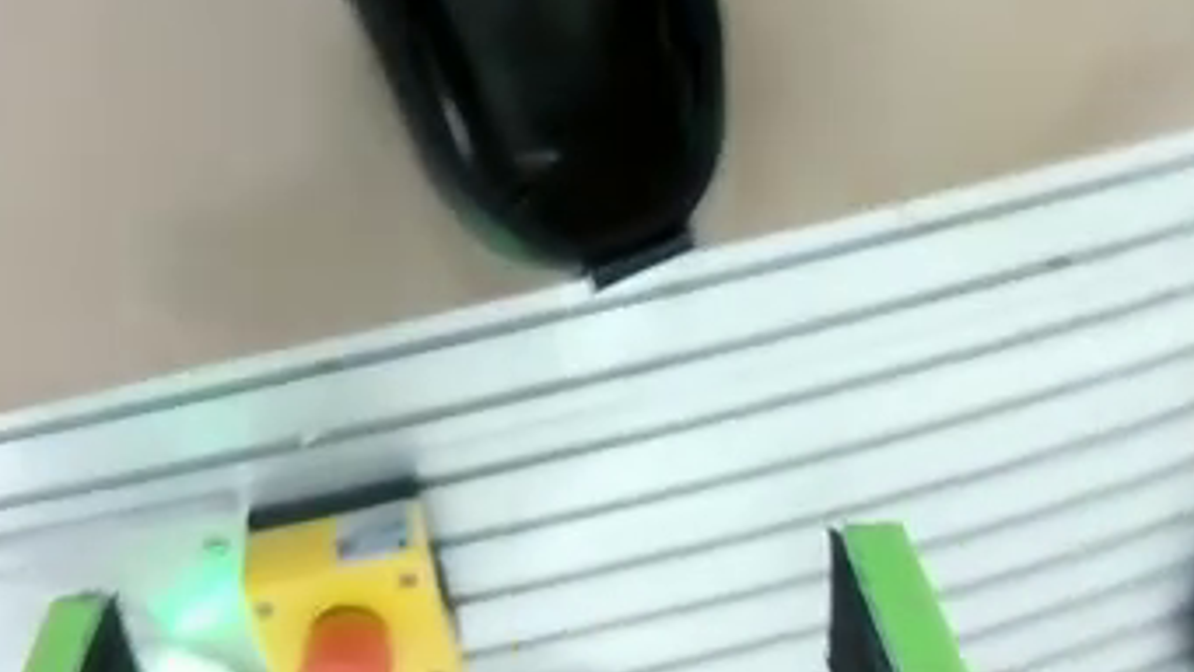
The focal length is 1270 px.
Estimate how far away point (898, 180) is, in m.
0.347
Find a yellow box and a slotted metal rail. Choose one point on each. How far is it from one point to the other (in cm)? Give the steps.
Yellow box: at (341, 596), depth: about 47.3 cm
Slotted metal rail: at (1013, 390), depth: about 51.8 cm
Difference across the image: about 29.6 cm
Depth difference = 51.8 - 47.3 = 4.5 cm
Total distance = sqrt(difference across the image^2 + depth difference^2) = sqrt(29.6^2 + 4.5^2) = 29.9 cm
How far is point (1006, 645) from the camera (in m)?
0.561
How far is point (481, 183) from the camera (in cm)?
27.2
